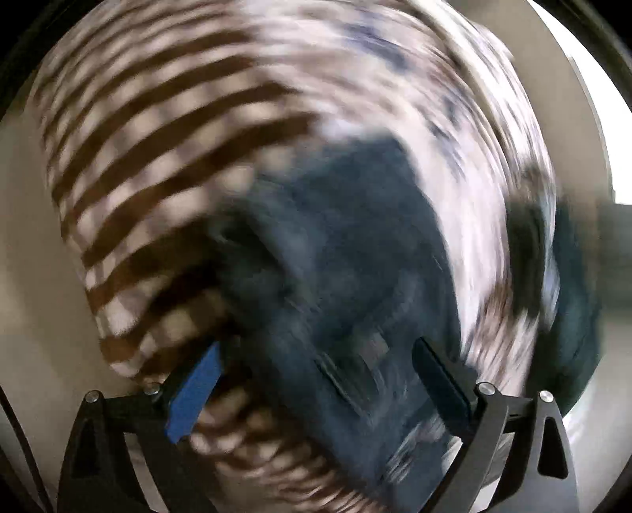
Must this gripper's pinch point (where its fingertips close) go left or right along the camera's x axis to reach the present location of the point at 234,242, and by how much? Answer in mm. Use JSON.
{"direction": "left", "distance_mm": 38}

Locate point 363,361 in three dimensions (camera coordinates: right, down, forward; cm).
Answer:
(2.7, 5.7, 13.5)

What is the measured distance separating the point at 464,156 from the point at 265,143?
259mm

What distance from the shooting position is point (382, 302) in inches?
5.46

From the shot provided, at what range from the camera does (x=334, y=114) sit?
0.143m

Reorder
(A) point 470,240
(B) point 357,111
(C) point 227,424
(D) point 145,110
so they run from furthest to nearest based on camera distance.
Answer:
1. (A) point 470,240
2. (B) point 357,111
3. (C) point 227,424
4. (D) point 145,110

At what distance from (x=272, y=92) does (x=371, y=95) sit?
93mm

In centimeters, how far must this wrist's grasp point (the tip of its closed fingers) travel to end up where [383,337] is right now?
4.3

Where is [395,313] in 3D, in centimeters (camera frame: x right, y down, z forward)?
(4.9, 3.0, 14.5)

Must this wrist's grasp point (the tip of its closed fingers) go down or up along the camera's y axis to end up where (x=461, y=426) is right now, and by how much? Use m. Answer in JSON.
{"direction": "down", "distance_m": 0.024}

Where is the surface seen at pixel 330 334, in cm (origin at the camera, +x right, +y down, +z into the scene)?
(0.6, 3.5, 12.2)

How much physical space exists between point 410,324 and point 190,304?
136 mm

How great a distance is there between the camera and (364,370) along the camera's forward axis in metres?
0.136

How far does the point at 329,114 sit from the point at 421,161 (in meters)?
0.103

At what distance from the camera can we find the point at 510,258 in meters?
0.343

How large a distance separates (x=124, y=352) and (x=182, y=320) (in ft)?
0.135

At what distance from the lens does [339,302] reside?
0.403 ft

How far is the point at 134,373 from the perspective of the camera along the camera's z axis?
9.3 centimetres

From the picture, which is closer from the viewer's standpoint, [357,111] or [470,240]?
[357,111]

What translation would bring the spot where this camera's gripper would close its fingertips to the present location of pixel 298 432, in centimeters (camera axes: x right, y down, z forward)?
(-1.4, 8.7, 1.5)

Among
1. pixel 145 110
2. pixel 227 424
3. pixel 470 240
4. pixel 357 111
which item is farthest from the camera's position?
pixel 470 240

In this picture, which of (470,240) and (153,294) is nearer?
(153,294)

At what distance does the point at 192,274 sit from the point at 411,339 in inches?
5.71

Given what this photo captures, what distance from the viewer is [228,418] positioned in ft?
0.398

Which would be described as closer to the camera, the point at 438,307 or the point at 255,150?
the point at 255,150

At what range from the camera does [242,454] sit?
4.97 inches

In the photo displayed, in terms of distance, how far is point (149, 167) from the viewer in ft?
0.298
